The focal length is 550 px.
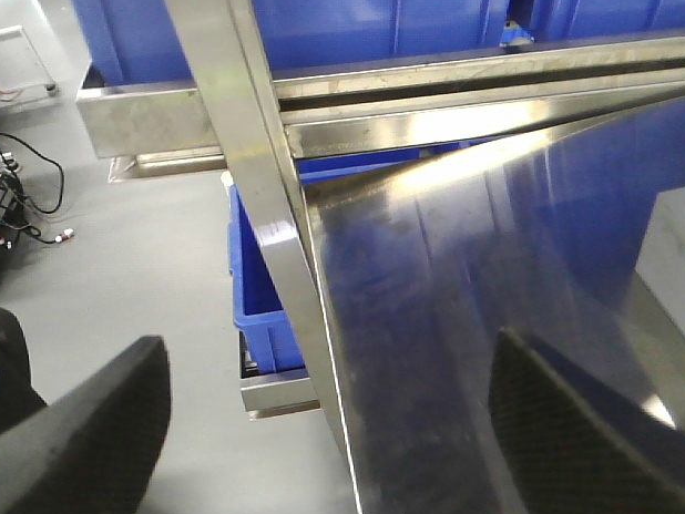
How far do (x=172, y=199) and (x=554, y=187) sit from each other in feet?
5.553

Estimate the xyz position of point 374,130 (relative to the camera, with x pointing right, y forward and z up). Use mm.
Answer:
(33, 559, 131)

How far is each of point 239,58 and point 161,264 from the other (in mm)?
1393

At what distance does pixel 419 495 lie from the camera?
347mm

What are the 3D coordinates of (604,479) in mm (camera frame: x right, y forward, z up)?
(36, 78, -31)

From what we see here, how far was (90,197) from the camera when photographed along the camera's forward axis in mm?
2077

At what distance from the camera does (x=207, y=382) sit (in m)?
1.428

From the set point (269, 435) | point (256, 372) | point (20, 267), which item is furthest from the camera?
point (20, 267)

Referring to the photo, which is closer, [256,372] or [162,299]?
[256,372]

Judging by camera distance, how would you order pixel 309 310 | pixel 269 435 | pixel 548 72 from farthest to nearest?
1. pixel 269 435
2. pixel 309 310
3. pixel 548 72

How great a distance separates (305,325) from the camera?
74.5cm

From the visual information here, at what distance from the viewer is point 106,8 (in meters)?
0.533

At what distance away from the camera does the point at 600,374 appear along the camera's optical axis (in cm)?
38.2

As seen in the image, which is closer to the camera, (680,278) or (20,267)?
(680,278)

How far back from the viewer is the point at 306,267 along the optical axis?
2.152ft

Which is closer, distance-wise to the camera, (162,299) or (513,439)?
(513,439)

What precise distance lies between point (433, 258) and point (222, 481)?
38.44 inches

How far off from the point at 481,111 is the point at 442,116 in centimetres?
4.2

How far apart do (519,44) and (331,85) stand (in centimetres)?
21.1

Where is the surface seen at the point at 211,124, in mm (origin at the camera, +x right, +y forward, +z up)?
(-125, 515, 126)

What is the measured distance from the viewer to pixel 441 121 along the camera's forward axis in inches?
22.35

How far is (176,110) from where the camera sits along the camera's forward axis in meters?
0.542

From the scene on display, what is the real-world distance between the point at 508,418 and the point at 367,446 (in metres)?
0.278
